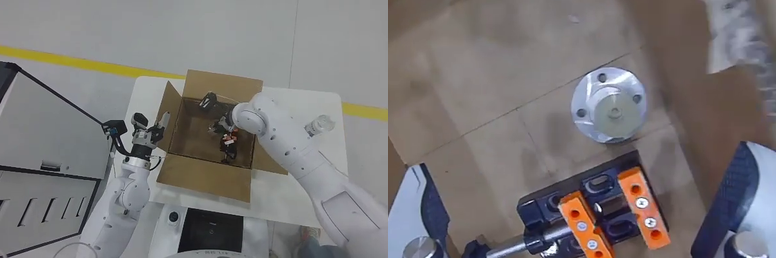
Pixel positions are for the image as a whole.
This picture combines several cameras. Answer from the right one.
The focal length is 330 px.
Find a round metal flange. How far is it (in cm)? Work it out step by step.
Pixel: (612, 111)
Endpoints: (571, 101), (647, 109)
Span in the image = sqrt((647 - 571)^2 + (109 - 101)^2) = 76 px
Real span: about 5.7 cm
Distance from the camera = focal length * real span / span in the image = 330 * 5.7 / 76 = 24.8 cm
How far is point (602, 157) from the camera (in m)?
0.261
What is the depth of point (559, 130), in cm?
25.9
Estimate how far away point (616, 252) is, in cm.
27.3
